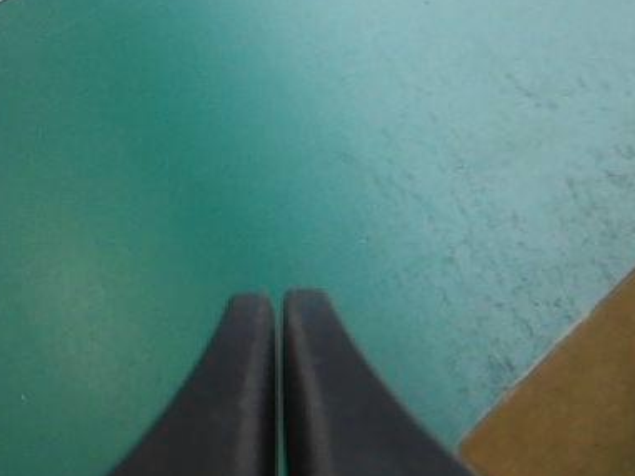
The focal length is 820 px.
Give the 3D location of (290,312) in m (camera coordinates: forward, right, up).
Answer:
(0.110, -0.004, -0.010)

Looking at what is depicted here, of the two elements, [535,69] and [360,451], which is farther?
[535,69]

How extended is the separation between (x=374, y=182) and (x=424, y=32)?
0.099 metres

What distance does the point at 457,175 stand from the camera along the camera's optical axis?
0.439 meters

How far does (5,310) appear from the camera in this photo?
0.490 m

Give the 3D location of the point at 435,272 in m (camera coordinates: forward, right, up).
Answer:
(0.425, 0.059, -0.017)

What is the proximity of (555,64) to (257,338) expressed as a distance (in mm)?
385

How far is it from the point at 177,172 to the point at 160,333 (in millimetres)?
98

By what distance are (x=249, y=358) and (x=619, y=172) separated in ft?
1.173

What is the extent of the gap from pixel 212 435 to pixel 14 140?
50.4cm

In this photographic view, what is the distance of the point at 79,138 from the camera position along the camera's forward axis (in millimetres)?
524

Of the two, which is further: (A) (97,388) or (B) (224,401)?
(A) (97,388)

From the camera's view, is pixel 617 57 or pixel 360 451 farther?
pixel 617 57

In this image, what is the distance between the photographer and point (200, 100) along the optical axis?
0.506m

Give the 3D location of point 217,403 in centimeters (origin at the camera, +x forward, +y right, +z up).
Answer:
(8.8, -1.0, -1.7)

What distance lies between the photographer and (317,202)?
1.499 ft

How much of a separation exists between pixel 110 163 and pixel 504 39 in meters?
0.248

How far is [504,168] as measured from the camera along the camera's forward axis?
433 mm

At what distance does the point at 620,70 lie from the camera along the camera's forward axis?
0.434 meters

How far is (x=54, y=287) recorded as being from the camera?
0.487 m

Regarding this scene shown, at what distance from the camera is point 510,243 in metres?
0.419
